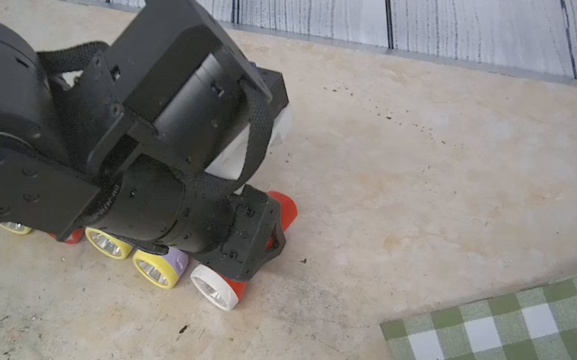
Out of the surface at (x=523, y=100) and the surface at (x=118, y=229), which is closer in?
the surface at (x=118, y=229)

Under 130 centimetres from the camera, the surface at (x=571, y=42)? Answer yes or no.
yes

Looking at this photo, what's the depth of the surface at (x=260, y=260) (cm)? Roughly is fine.
30 centimetres

Is the surface at (x=470, y=29) more remote from the camera than the surface at (x=333, y=337)? Answer yes or no.
yes

From where this photo was taken, how far away is the surface at (x=414, y=291) (cm)? Roughly is fine.
36 centimetres

For the log: distance between the surface at (x=260, y=260) and the surface at (x=118, y=229) (cm)? Roughly is fine.
12 centimetres

